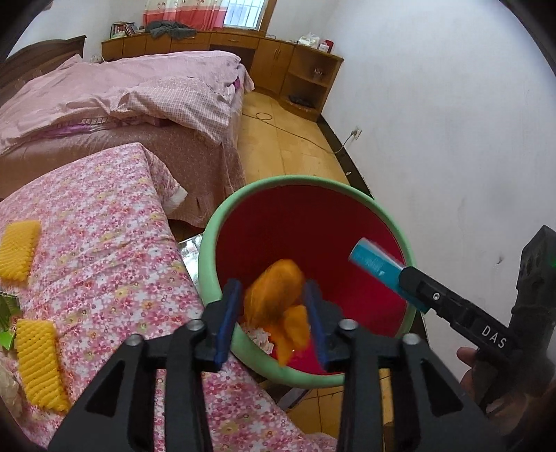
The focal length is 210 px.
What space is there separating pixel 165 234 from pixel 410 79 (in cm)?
139.8

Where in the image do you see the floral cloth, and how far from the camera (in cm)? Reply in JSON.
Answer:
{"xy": [104, 243], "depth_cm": 16.2}

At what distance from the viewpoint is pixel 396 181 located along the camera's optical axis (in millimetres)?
1015

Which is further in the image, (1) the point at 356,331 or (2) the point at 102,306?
(2) the point at 102,306

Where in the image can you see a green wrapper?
(7, 313)

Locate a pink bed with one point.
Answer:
(104, 97)

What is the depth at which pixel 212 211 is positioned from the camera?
680 mm

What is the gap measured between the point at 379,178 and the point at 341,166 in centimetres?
47.7

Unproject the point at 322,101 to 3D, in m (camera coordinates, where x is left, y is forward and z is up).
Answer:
(-0.502, 1.937, 1.368)

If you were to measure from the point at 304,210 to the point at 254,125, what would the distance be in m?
1.64

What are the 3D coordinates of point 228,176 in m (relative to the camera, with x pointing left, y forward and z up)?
(0.145, 0.634, 0.165)

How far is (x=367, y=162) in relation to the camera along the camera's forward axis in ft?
4.17

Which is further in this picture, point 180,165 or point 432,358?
point 180,165

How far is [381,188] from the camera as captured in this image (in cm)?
114.0

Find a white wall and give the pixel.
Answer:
[451, 138]

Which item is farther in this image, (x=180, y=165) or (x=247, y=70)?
(x=247, y=70)

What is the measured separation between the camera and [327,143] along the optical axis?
1.80m

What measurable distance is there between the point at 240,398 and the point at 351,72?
2105mm

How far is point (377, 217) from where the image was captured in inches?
10.48

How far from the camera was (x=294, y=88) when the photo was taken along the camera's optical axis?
2.11 m

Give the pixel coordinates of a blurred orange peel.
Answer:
(274, 296)

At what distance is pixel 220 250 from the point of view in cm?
19.5
